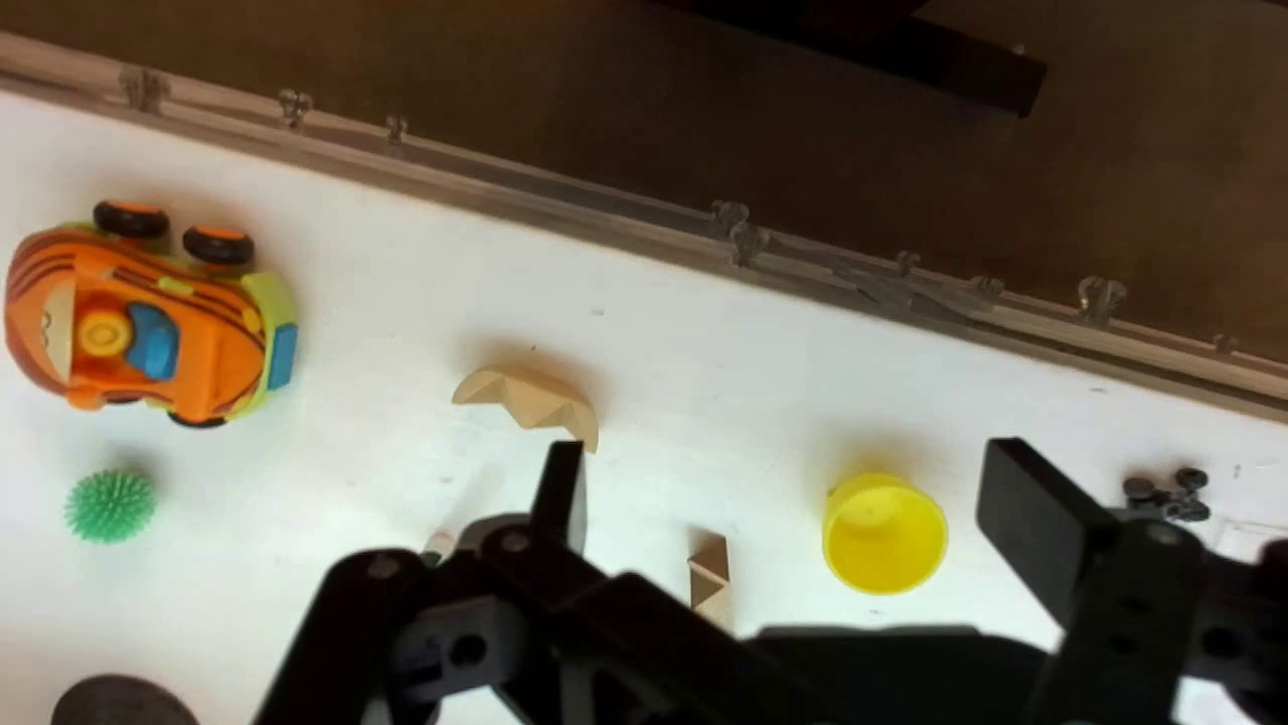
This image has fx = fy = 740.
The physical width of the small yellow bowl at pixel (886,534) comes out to 60 millimetres.
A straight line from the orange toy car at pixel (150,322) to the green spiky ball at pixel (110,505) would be 111 millimetres long.
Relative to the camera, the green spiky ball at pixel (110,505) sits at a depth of 370 millimetres.
